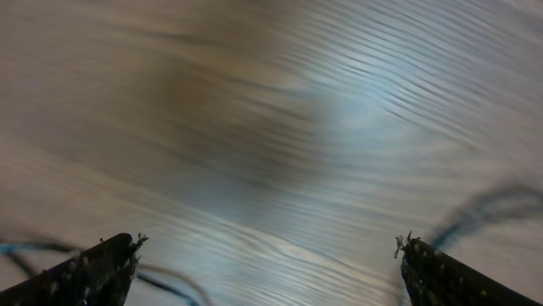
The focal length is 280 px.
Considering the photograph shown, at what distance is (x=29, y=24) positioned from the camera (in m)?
0.191

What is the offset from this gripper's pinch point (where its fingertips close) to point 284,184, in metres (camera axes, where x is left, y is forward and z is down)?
(-0.010, 0.119, -0.009)

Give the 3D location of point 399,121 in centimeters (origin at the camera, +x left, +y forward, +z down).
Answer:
(-9.1, 19.8, -2.3)

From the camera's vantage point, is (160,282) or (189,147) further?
(160,282)

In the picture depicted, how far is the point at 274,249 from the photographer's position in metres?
0.230

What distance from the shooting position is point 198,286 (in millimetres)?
244

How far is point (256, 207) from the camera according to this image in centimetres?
22.1

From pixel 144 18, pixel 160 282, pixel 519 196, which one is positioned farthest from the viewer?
pixel 160 282

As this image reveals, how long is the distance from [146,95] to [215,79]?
0.175ft

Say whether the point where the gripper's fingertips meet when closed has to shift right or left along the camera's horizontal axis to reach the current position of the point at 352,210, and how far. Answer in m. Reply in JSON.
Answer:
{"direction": "right", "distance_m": 0.064}

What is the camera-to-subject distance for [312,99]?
0.197m

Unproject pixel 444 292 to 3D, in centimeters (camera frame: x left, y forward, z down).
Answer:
(-4.7, 7.4, 3.8)

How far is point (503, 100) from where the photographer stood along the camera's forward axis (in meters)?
0.191

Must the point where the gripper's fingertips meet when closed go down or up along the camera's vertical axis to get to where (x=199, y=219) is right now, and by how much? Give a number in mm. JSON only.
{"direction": "down", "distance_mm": 20}

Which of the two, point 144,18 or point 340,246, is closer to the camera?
point 144,18

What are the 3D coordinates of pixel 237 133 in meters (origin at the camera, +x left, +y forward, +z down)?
(0.026, 0.206, -0.015)

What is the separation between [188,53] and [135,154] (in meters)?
0.087

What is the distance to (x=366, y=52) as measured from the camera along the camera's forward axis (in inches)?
7.36

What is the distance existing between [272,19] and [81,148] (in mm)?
175

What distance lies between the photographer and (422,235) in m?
0.221

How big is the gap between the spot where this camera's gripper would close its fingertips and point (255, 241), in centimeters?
14.0

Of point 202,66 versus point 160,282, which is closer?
point 202,66

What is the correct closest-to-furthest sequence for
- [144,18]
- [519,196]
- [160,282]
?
[144,18]
[519,196]
[160,282]

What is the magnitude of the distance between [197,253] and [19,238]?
0.516ft

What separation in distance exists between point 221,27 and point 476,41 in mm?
172

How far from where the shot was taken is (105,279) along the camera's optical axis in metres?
0.079

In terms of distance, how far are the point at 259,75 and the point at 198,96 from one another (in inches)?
1.83
